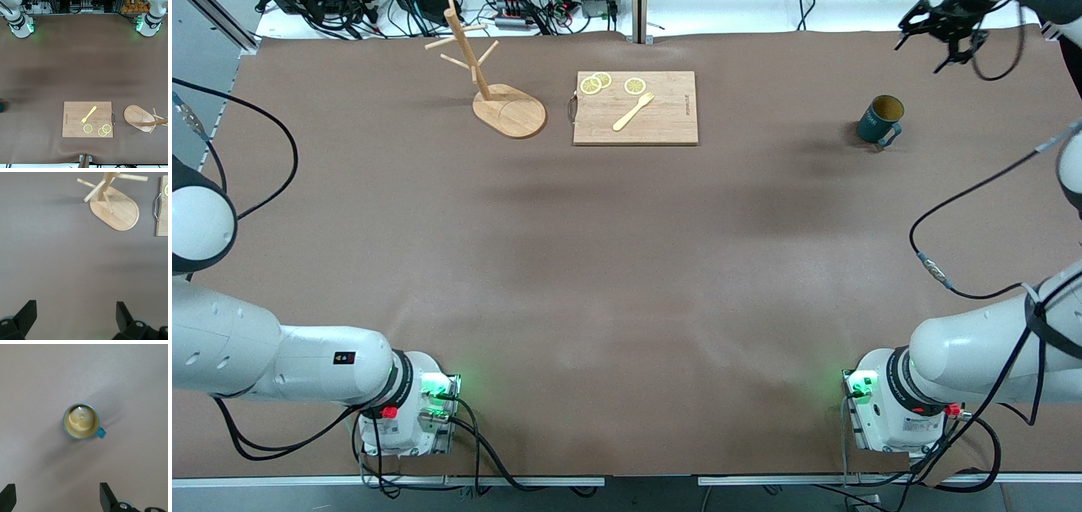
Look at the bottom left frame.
(1) How close are the fingertips to the cup at column 81, row 421, distance-wise? Roughly is fine.
Solution: 11 inches
